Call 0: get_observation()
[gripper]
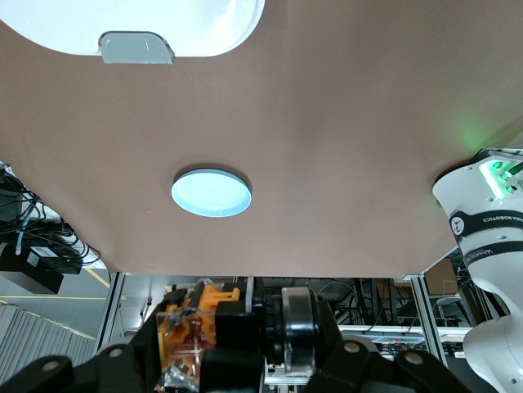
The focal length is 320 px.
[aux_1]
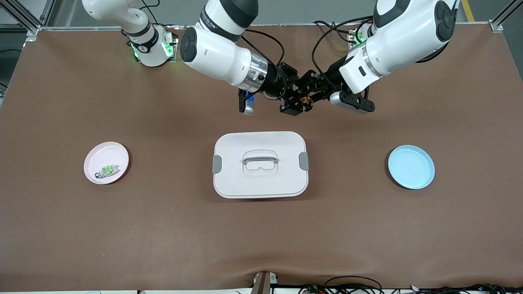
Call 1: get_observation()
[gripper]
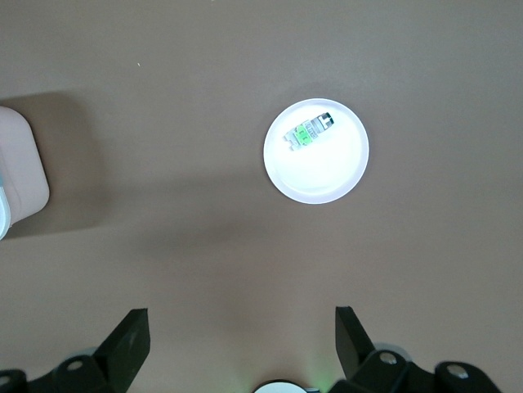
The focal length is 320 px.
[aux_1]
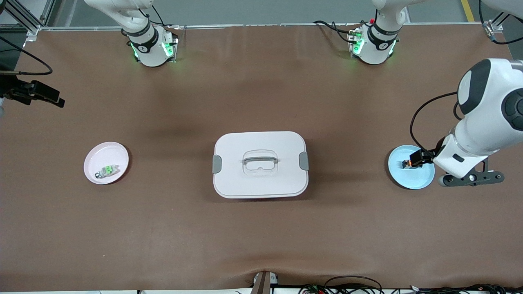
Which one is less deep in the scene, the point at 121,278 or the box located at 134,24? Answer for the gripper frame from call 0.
The box located at 134,24 is the nearer one.

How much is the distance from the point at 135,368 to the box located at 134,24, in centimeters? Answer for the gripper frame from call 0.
Looks like 28.6 centimeters.

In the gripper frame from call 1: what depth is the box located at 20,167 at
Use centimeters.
Somewhere near 52.1 centimeters.

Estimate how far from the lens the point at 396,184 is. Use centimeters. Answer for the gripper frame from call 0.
Depth: 74.1 centimeters.

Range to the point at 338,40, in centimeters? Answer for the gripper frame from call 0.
The point at 338,40 sits about 44.5 centimeters away.

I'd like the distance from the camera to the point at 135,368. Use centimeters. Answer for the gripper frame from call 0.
It's roughly 10.1 centimeters from the lens.

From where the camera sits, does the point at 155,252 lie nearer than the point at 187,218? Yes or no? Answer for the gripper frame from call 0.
No.

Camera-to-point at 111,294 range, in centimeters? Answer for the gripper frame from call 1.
Maybe 65.3 centimeters.

